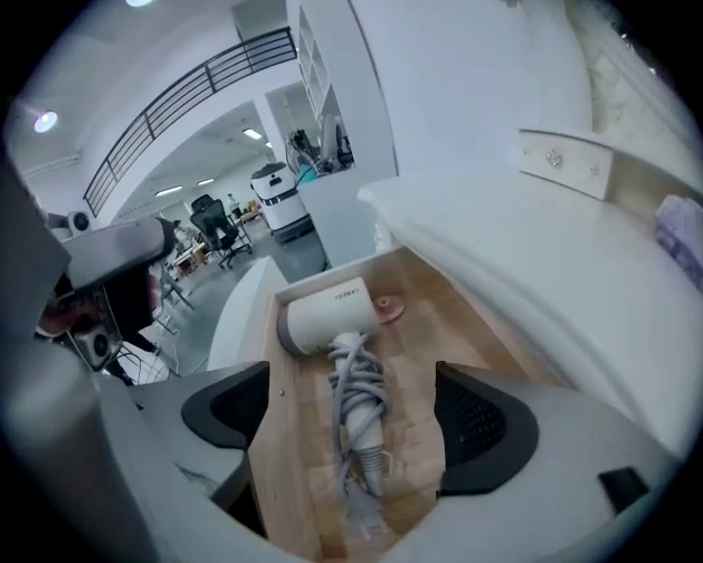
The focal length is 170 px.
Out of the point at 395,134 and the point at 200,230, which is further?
the point at 200,230

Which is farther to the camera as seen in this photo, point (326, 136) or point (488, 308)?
point (326, 136)

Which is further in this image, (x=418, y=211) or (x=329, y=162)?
(x=329, y=162)

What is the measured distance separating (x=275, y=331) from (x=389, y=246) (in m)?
0.244

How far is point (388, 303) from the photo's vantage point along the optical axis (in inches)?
9.45

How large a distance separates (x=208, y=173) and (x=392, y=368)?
18.334ft

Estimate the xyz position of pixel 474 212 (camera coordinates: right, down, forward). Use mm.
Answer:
(111, -62, 127)

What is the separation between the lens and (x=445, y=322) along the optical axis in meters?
0.203

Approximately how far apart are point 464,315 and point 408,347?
3.51 inches

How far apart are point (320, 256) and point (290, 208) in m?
0.855

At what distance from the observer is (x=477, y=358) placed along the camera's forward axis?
15.7 cm

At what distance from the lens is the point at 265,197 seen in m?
1.839

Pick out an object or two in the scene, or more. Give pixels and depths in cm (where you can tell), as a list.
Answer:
- hair dryer (329, 321): 18.9 cm
- drawer (446, 332): 19.3 cm
- loose cord (357, 488)

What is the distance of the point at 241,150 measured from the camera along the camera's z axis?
3.090m

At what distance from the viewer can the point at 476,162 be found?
388 millimetres

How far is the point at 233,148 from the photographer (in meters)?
2.947

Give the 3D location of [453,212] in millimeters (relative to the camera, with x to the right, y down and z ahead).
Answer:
(93, -63, 136)

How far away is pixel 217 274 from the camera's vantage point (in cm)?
233.9
